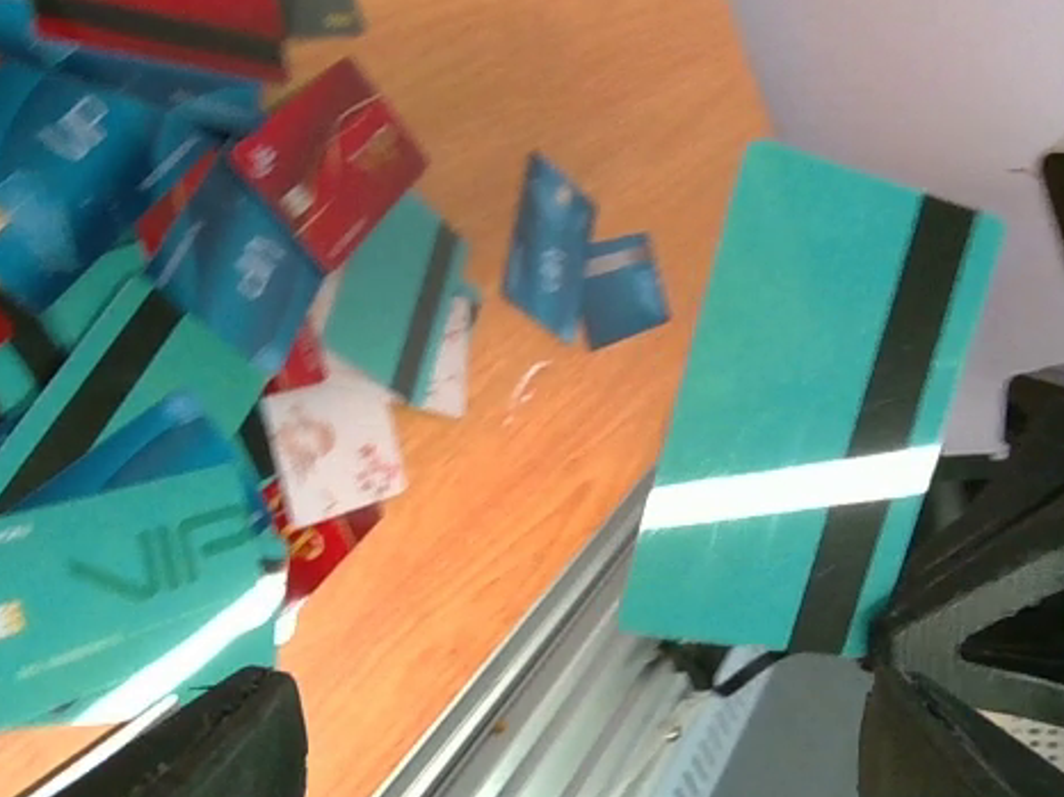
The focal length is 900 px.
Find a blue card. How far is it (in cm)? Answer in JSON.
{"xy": [624, 304], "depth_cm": 49.0}
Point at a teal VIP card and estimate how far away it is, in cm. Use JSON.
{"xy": [848, 282], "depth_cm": 15.2}
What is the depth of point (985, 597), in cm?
16.5
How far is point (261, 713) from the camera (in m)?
0.086
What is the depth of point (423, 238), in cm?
37.5
